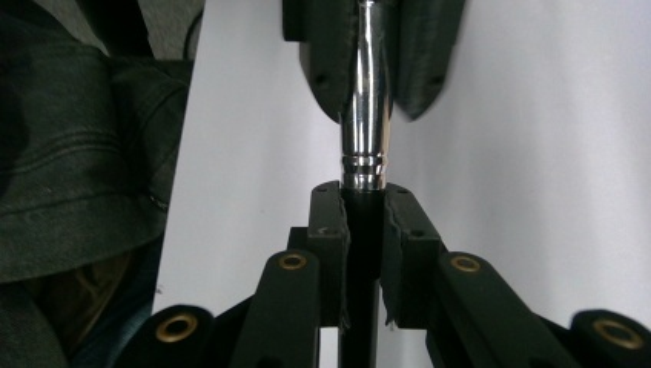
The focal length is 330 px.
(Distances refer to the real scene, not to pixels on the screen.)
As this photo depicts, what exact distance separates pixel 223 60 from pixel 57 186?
0.12 metres

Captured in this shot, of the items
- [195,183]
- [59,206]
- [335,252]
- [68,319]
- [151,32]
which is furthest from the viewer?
[151,32]

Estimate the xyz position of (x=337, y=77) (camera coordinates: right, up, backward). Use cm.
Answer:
(0.3, 2.7, -8.4)

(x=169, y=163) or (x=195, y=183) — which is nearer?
(x=195, y=183)

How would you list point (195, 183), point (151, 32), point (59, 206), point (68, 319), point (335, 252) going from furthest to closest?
point (151, 32), point (68, 319), point (59, 206), point (195, 183), point (335, 252)

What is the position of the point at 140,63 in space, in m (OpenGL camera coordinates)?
(-0.157, 0.102, -0.282)

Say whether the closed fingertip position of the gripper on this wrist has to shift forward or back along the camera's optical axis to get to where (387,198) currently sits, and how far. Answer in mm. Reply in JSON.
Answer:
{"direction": "back", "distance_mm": 25}

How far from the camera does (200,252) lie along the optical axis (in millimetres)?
158

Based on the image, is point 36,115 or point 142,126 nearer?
point 36,115

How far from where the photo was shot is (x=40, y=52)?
8.68 inches

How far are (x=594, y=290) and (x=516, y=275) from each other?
38 mm

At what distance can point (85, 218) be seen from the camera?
0.20 meters

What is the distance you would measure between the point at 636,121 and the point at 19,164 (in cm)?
36.0

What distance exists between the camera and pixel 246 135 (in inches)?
6.92

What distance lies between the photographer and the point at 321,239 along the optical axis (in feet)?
0.23

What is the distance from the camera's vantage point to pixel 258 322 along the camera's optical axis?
0.166ft

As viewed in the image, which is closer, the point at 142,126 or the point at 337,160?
the point at 337,160

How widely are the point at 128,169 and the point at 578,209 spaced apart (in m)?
0.27

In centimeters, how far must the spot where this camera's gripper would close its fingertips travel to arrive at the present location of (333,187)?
1.7

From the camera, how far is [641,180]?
6.89 inches

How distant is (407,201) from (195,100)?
0.14 metres

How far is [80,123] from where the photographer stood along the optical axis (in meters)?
0.21

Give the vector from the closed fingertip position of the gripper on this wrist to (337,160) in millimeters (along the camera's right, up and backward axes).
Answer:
(-3, 19, -61)

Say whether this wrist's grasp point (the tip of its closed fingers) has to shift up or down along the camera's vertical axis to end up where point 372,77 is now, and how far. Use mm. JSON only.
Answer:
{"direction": "up", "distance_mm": 32}

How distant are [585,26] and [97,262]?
34.9cm

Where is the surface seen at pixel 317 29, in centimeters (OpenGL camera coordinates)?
(-0.2, 3.4, -7.3)

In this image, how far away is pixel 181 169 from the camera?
16.9cm
